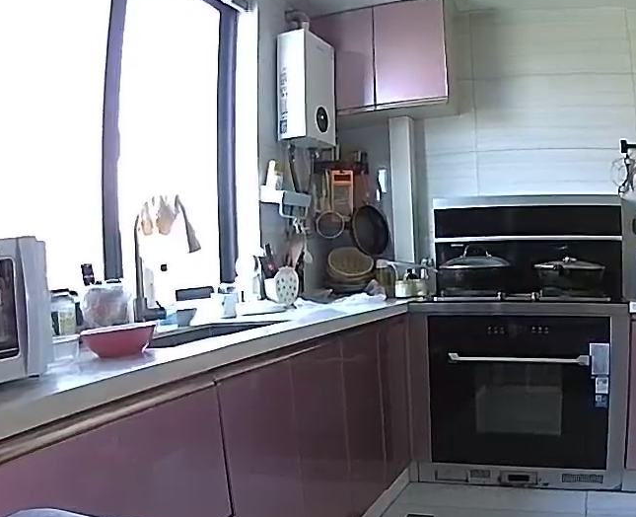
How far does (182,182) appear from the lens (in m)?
2.373

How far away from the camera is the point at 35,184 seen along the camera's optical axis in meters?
1.651

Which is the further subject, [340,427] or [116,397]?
[340,427]

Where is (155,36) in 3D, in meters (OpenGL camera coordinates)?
(-0.647, 0.888, -2.206)

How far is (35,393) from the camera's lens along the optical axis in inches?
34.22

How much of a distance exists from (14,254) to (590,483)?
221.9cm

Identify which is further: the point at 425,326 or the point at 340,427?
the point at 425,326

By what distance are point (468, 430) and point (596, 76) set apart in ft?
5.988

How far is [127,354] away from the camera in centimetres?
125.6

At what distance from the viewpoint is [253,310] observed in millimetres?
2320

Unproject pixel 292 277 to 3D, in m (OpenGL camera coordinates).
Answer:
(-0.107, -0.079, -2.550)

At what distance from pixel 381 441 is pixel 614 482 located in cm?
98.3

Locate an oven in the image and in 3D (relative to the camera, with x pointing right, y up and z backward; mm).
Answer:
(522,405), at (820, -577, -2286)

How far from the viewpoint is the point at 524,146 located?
2.825 meters

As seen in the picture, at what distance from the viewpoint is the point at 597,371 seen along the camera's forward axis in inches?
84.55

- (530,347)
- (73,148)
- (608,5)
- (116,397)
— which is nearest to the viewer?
(116,397)

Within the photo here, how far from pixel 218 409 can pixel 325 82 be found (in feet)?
6.553

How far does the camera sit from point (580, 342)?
2.183 m
